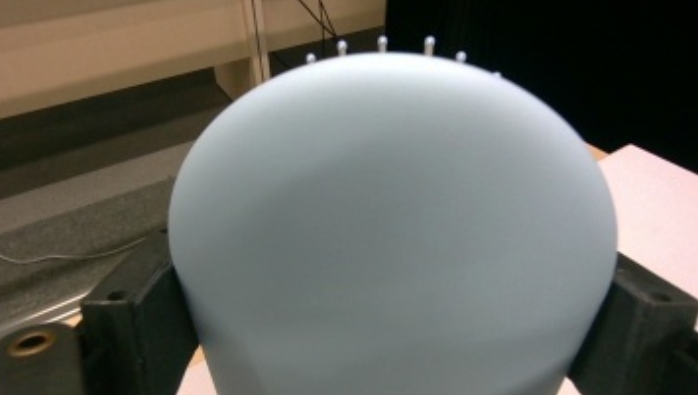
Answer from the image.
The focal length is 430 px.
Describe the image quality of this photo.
The photo is a bit soft and grainy, with fairly dim indoor lighting.
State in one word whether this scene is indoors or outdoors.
Indoors
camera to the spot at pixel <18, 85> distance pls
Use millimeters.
About 1144mm
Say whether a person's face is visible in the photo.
No, there is no person's face in view.
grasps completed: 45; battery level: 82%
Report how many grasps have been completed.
45 grasps have been completed.
